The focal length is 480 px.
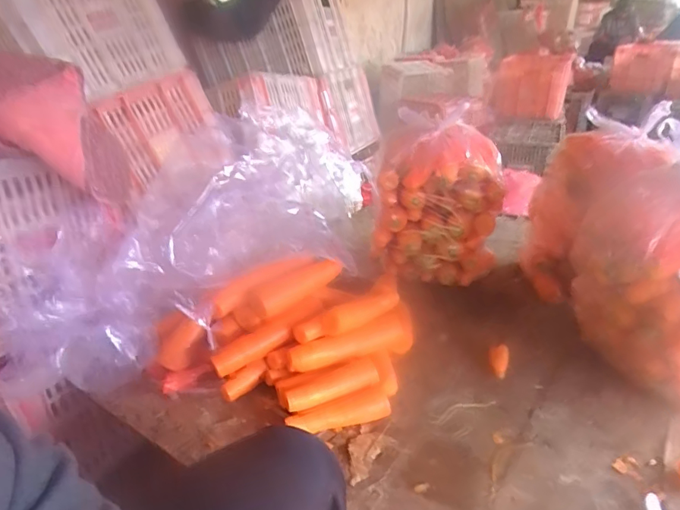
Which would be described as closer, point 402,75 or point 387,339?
point 387,339

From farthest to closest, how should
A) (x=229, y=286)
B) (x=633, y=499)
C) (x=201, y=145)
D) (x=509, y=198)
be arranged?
(x=509, y=198)
(x=201, y=145)
(x=229, y=286)
(x=633, y=499)

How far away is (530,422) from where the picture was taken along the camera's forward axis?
0.661 m

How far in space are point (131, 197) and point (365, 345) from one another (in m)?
0.526

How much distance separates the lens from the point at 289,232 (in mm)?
877

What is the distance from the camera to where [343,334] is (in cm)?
71.2

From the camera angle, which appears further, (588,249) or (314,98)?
(314,98)

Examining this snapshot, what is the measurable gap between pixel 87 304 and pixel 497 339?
2.270 ft

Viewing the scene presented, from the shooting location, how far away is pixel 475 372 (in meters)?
0.751

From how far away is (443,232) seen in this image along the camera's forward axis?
924 mm

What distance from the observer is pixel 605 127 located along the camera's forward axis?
868mm

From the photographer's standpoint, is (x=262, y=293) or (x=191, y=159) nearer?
(x=262, y=293)

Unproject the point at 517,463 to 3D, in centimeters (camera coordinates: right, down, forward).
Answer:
(22.5, 26.4, 60.3)

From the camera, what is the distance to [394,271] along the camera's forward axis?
0.979 metres

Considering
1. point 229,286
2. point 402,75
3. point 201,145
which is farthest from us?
point 402,75

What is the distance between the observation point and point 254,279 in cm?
75.5

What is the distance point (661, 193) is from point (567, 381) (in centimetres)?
30.9

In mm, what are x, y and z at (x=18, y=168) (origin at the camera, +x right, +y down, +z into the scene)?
(-468, -126, 692)

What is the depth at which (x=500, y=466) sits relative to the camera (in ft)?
1.964

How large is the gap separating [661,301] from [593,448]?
0.210 metres

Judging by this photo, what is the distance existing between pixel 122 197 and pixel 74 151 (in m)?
0.177

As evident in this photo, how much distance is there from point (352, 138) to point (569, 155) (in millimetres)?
942

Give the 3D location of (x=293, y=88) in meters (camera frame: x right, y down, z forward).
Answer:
(-0.147, -0.530, 1.519)
